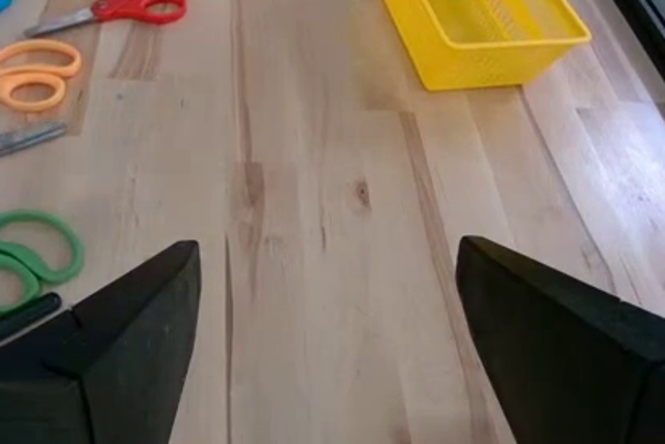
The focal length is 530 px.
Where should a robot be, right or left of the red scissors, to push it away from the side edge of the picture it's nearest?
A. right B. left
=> B
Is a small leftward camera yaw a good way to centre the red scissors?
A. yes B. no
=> A
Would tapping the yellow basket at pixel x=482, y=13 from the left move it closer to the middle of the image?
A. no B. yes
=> A
